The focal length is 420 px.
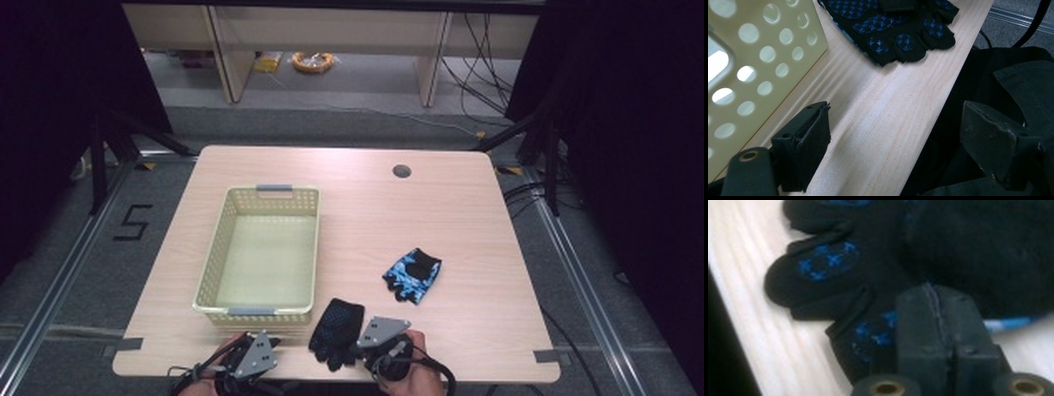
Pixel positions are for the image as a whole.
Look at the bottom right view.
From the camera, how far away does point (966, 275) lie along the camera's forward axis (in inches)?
4.72

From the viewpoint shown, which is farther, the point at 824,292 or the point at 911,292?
the point at 824,292

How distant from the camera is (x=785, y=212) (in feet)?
0.454

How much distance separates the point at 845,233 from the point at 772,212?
0.028 metres

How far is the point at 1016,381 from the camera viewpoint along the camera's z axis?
7.1 cm

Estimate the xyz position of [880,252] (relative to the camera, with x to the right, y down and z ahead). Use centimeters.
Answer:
(0.0, -1.4, 12.9)

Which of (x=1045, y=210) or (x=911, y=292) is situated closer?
(x=911, y=292)

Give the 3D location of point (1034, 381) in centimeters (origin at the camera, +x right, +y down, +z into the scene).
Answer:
(2.6, 1.4, 7.0)

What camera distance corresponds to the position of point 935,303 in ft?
0.308

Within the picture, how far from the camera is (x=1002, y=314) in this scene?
12.0cm

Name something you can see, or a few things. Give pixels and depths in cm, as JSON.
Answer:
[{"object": "black glove", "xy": [1023, 206], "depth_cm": 12.8}]

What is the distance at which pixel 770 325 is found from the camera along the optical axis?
12.4 cm

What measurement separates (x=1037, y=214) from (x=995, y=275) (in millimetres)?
25

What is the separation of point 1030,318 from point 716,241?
100 mm

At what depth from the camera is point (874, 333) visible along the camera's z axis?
98mm

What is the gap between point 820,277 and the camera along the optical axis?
125 millimetres

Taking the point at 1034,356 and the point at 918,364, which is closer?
the point at 918,364

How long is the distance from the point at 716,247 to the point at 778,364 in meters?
0.045
